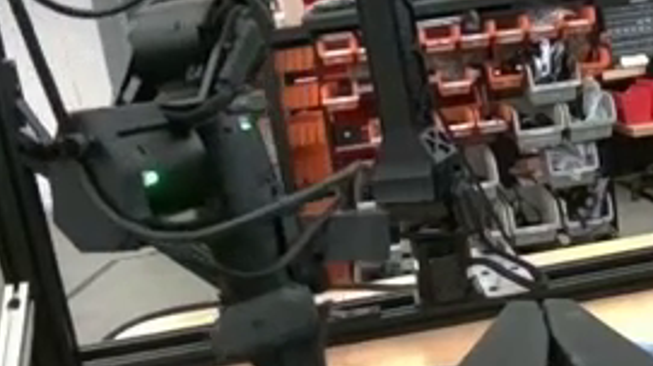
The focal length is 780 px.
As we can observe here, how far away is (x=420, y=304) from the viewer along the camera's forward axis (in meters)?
0.714

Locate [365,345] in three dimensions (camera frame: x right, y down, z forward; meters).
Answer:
(0.037, 0.145, 0.692)

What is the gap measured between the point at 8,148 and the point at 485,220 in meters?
0.416

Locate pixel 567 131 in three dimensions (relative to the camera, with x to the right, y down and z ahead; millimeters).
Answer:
(692, -149, 2146)

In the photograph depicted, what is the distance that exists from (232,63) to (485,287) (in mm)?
362

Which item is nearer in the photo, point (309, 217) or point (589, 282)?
point (309, 217)

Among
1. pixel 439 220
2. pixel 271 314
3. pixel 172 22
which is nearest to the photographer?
pixel 271 314

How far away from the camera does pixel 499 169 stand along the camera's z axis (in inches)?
91.71

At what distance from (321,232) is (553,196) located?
189.1cm

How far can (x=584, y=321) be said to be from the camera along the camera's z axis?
9.0cm

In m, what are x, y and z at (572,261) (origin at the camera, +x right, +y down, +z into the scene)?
(0.252, 0.080, 0.766)

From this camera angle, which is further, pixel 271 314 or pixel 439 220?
pixel 439 220

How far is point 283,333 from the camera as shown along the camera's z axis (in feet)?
1.408

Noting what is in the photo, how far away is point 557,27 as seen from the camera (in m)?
2.170

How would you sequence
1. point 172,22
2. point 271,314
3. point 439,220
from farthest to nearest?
point 439,220 → point 172,22 → point 271,314

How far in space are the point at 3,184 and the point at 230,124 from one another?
0.312 meters

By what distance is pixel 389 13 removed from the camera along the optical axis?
0.660m

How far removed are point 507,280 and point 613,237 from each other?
170.5 centimetres

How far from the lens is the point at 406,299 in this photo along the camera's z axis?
2.423 ft

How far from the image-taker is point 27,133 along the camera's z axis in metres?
0.692

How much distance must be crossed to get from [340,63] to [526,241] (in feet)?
2.644

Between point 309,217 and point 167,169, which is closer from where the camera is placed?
point 167,169

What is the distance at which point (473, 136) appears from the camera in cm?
230.1
